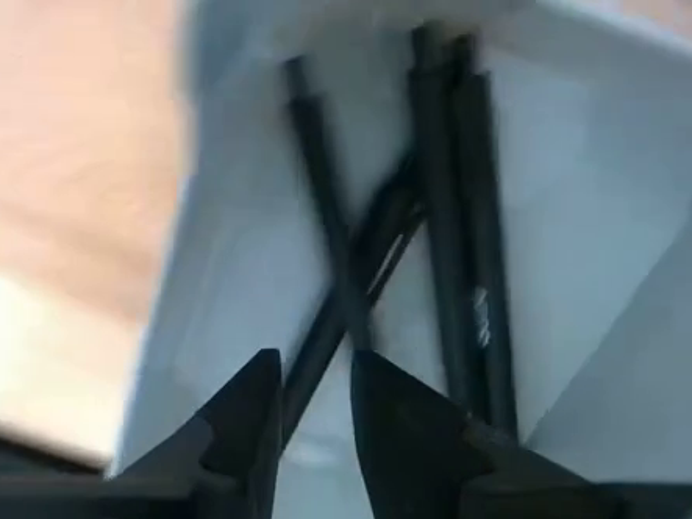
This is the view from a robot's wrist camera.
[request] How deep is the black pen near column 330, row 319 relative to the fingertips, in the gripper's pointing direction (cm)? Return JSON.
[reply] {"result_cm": 4.3}
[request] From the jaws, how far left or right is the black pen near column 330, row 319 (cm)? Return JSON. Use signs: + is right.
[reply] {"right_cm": 0.7}
